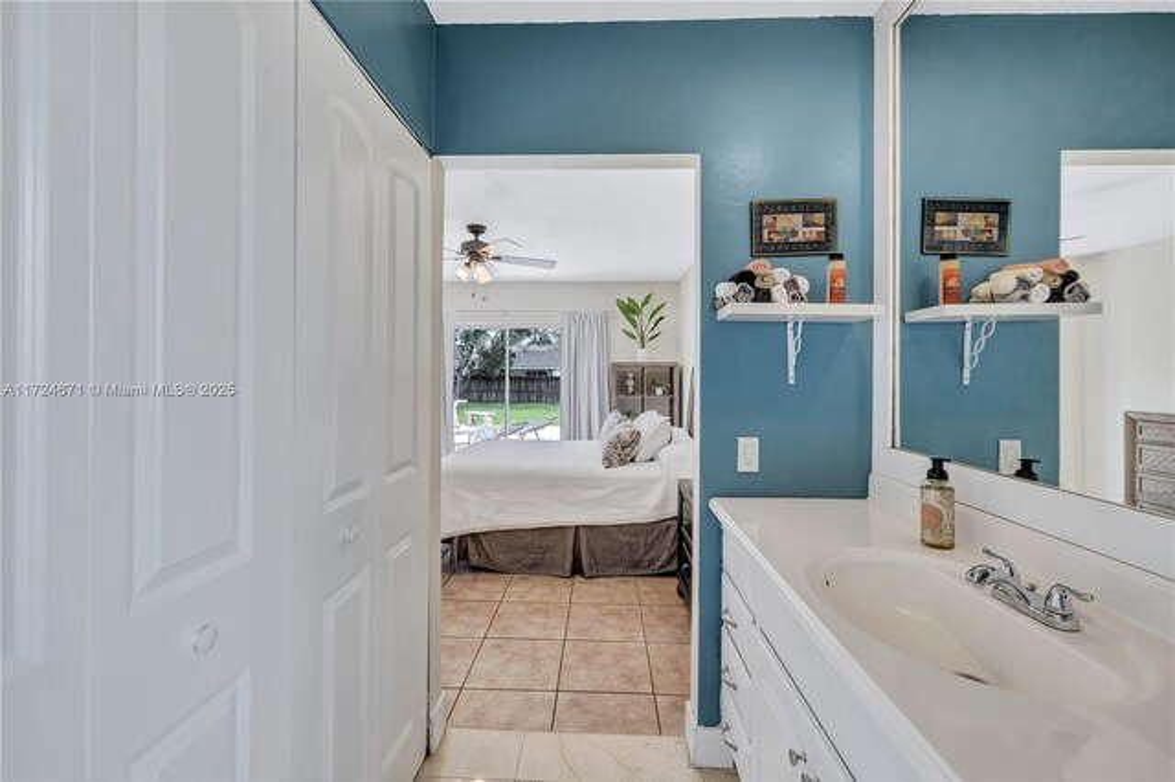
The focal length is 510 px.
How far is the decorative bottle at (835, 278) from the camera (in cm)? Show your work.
Edge pixels: (837, 252), (836, 303)
True size: about 16.9 cm
Size in the image = sqrt((837 - 836)^2 + (303 - 252)^2) = 51 px
Distance = focal length * true size / size in the image = 510 * 16.9 / 51 = 169.0 cm
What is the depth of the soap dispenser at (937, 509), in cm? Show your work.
Edge pixels: (937, 456), (937, 549)
True size: about 23.1 cm
Size in the image = 549 - 456 = 93 px
Distance = focal length * true size / size in the image = 510 * 23.1 / 93 = 126.7 cm
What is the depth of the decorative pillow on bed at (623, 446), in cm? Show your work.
Edge pixels: (623, 425), (623, 466)
True size: about 29.6 cm
Size in the image = 466 - 425 = 41 px
Distance = focal length * true size / size in the image = 510 * 29.6 / 41 = 368.2 cm
